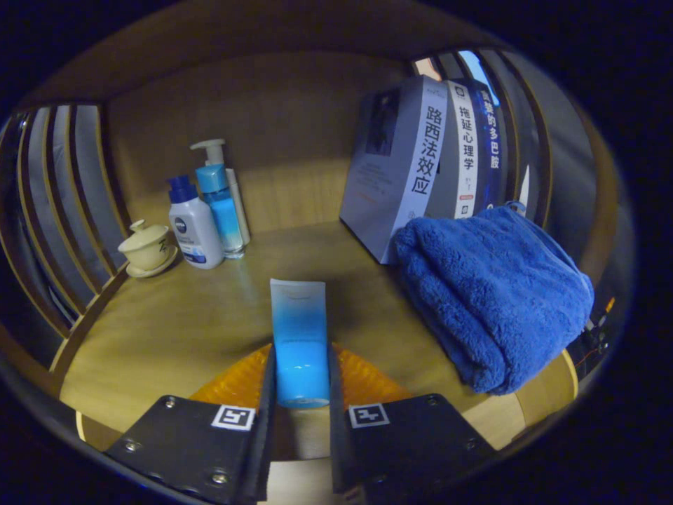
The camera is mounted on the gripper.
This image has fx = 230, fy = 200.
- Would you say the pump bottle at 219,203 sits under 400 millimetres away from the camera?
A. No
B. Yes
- B.
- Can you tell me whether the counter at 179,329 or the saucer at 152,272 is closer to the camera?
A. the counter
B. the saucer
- A.
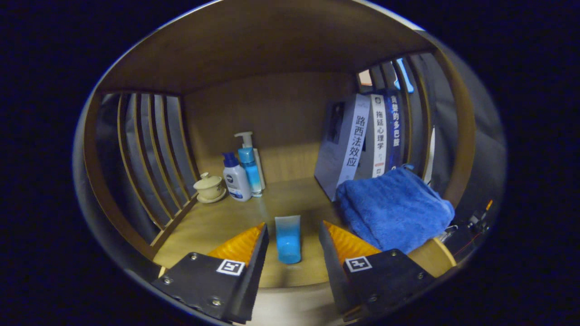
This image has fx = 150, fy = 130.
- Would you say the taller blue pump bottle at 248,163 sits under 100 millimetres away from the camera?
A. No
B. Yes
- A.
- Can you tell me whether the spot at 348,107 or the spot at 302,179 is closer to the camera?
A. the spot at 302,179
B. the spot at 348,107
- B.
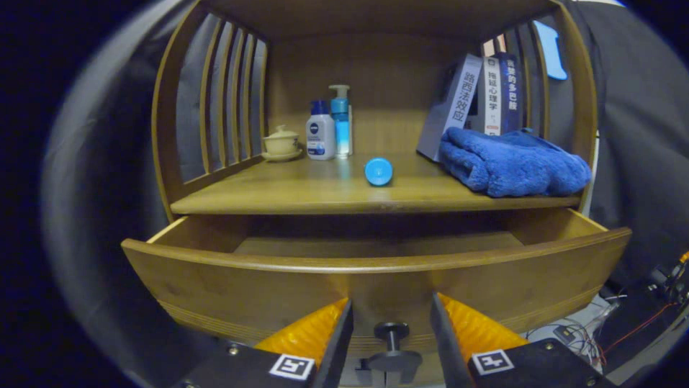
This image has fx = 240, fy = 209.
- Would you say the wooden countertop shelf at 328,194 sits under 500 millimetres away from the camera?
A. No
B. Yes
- B.
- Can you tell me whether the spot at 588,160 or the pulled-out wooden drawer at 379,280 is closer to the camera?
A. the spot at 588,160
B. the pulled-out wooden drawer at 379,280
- B.
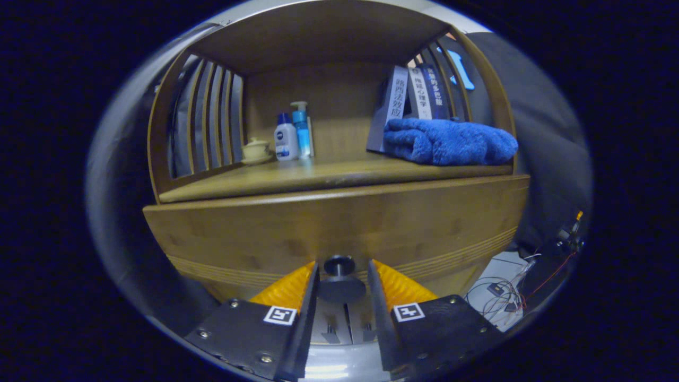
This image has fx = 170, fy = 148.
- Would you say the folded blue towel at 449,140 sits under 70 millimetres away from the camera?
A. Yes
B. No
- B.
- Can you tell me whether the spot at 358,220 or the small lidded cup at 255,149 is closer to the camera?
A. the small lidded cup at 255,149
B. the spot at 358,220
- B.
